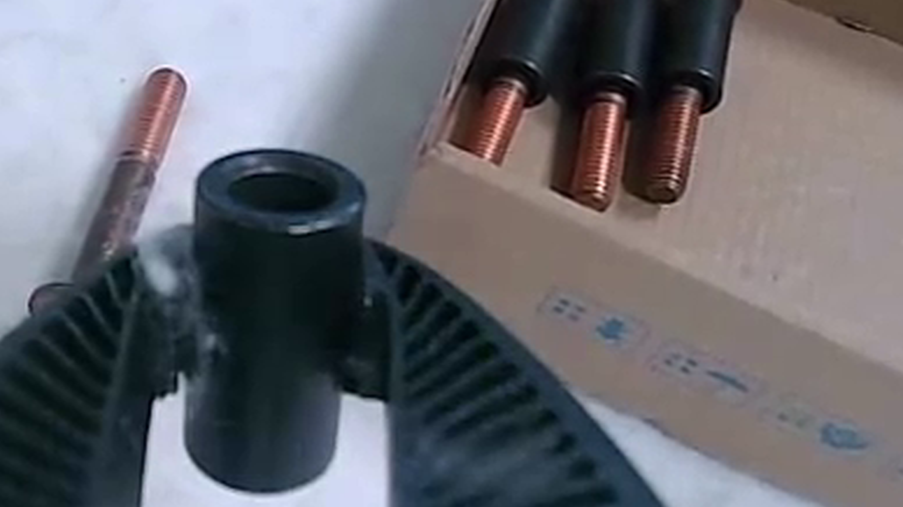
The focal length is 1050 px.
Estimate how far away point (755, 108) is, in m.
0.25
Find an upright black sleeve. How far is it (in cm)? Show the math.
Pixel: (278, 333)
Edges: (257, 492), (288, 152)
Size in pixels = √((288 - 257)² + (492 - 152)²) = 341 px
Real size ≈ 4.2 cm
Depth = focal length · real size / size in pixels = 1050 · 4.2 / 341 = 12.9 cm
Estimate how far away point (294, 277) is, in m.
0.12
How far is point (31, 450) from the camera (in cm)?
9.4
